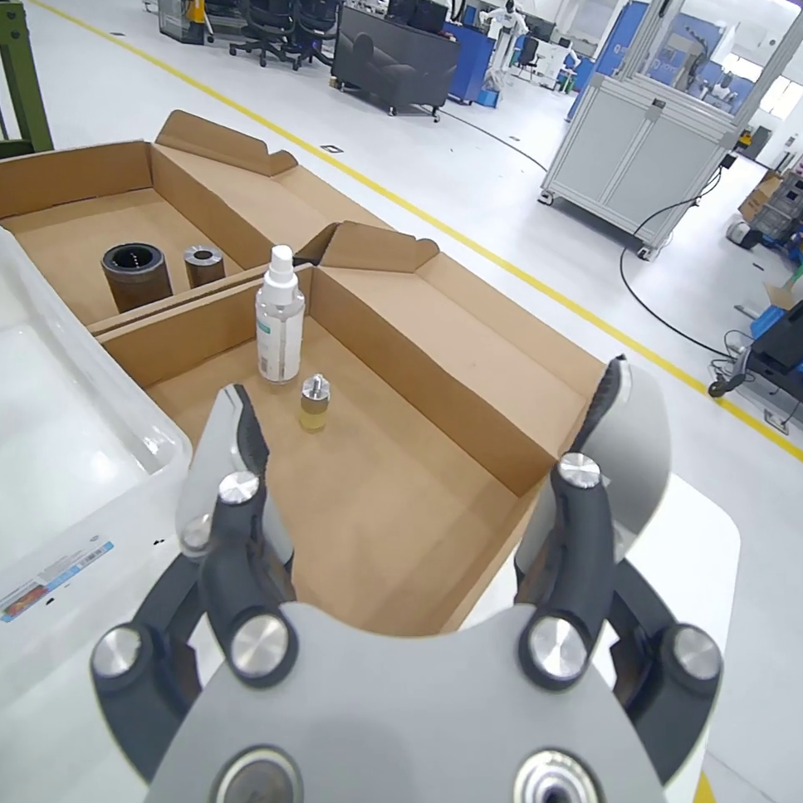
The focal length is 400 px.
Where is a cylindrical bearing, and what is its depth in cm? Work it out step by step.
Pixel: (135, 270)
Edge pixels: (108, 282), (165, 262)
Size in pixels = √((165 − 108)² + (282 − 262)²) = 60 px
Physical size ≈ 5.2 cm
Distance = focal length × physical size ÷ size in pixels = 400 × 5.2 ÷ 60 = 34.7 cm
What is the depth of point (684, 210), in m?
2.518
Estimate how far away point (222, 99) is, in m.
2.545
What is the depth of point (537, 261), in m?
2.197
